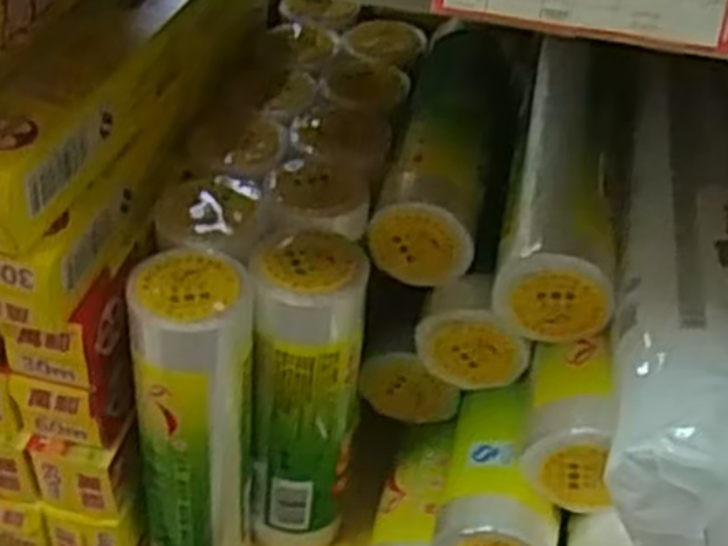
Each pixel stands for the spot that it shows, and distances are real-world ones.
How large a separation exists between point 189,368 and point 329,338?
2.83 inches

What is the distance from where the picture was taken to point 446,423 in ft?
2.07

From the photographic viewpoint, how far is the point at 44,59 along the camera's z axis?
20.07 inches

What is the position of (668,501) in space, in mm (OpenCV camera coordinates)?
(121, 91, 428)

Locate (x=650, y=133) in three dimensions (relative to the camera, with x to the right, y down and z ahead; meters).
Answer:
(0.162, -0.079, 0.613)

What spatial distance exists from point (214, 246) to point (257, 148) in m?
0.08

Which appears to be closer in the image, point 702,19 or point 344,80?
point 702,19

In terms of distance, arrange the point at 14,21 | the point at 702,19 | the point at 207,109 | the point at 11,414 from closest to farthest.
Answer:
the point at 702,19 → the point at 14,21 → the point at 11,414 → the point at 207,109

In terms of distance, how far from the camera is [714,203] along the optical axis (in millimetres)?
557

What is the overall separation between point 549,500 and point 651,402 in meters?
0.11

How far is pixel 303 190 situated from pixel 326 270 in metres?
0.07

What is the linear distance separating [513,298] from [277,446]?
14.8 centimetres

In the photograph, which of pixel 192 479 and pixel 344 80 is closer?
pixel 192 479

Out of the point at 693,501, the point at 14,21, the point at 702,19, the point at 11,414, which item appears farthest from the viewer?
the point at 11,414

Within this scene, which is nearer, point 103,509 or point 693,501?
point 693,501

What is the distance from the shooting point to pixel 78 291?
51.4 centimetres

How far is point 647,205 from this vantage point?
0.56 meters

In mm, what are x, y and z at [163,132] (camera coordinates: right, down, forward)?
(-108, -76, 582)

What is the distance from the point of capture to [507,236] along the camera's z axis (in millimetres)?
563

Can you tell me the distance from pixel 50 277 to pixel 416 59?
302 millimetres

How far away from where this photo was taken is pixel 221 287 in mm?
507

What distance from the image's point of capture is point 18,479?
58.1 cm

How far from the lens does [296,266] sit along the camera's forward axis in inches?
20.55
